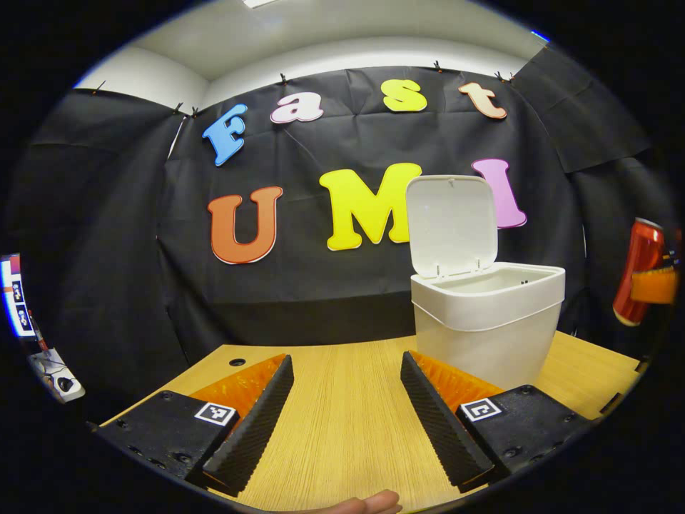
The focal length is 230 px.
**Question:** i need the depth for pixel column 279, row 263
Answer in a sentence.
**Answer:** The z-distance from the camera to pixel column 279, row 263 is 27.2 inches.

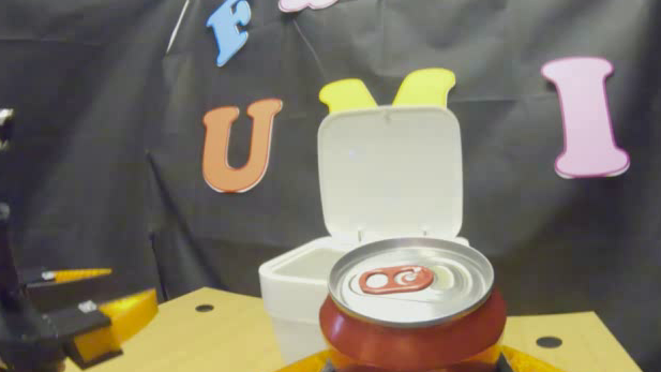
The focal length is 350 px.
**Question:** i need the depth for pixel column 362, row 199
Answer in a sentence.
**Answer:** The z-distance from the camera to pixel column 362, row 199 is 18.8 inches.

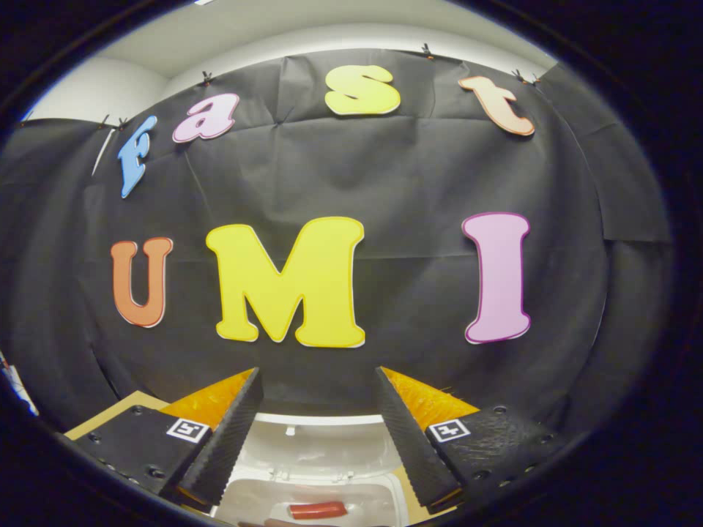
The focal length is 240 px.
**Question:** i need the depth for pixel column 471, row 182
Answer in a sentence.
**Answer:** The z-distance from the camera to pixel column 471, row 182 is 17.3 inches.

